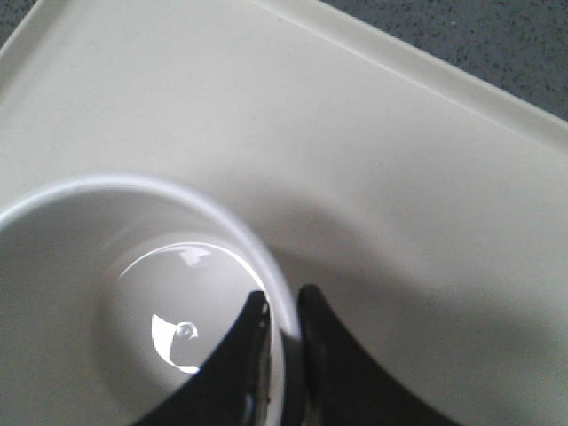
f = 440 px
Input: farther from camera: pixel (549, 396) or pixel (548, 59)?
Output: pixel (548, 59)
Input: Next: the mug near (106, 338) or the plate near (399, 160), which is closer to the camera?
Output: the mug
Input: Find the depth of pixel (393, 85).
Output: 20.5 centimeters
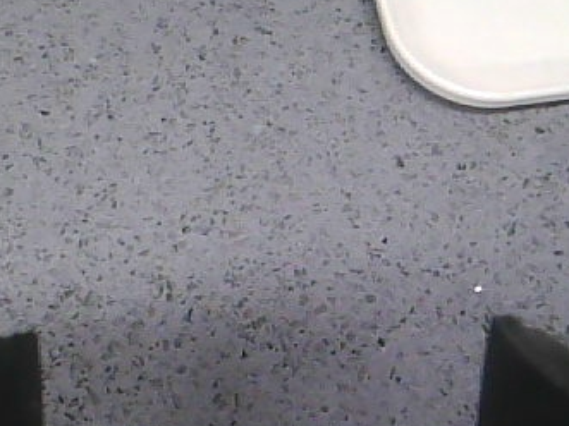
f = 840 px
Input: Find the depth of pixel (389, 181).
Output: 26.9 centimeters
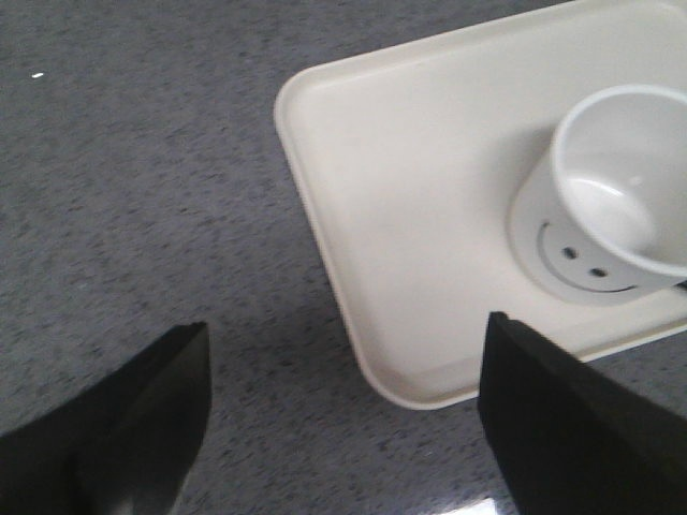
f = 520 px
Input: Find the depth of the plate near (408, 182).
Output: 32.1 centimeters
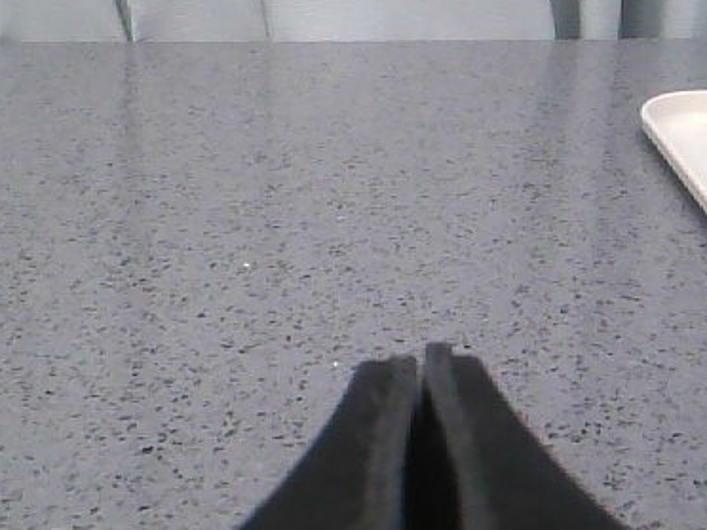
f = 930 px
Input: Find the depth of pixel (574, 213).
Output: 35.4 centimeters
